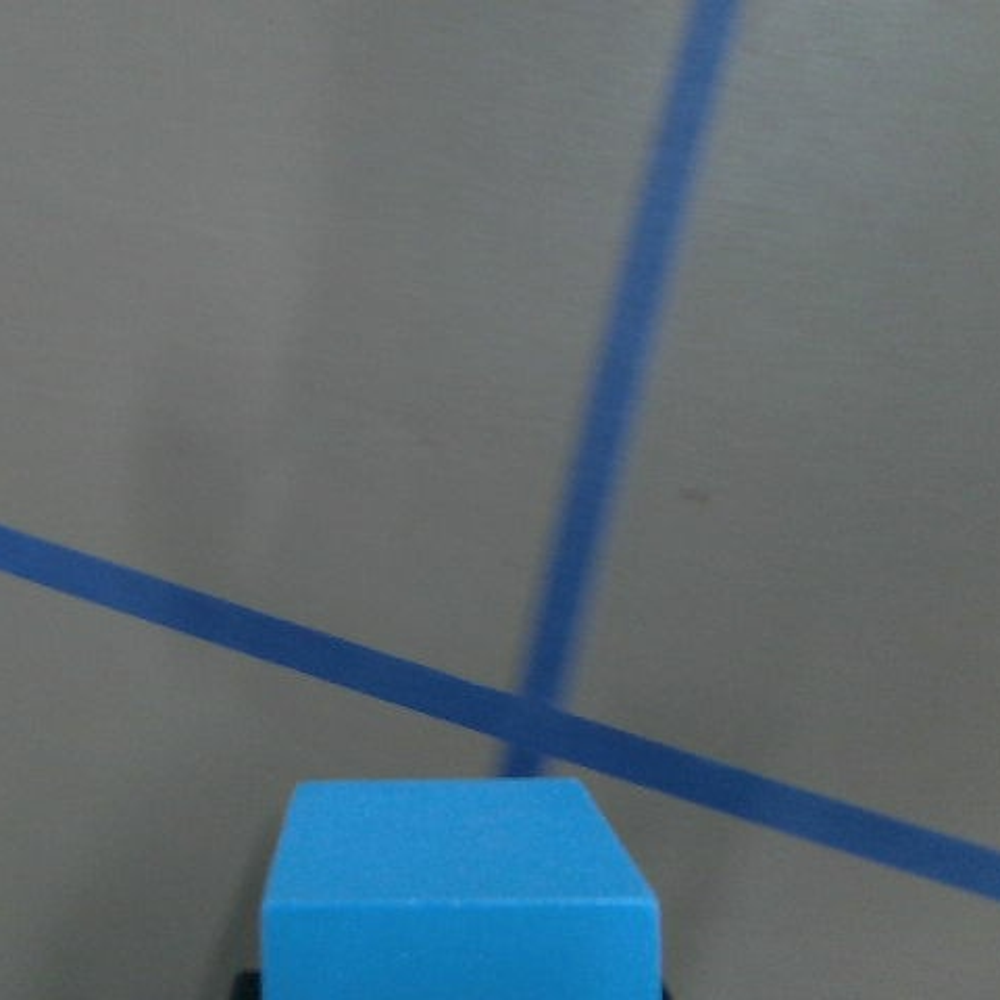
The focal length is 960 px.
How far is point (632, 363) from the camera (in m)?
0.203
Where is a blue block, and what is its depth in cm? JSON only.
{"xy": [415, 890], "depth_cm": 11.7}
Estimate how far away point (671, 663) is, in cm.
20.3
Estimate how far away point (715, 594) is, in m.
0.202
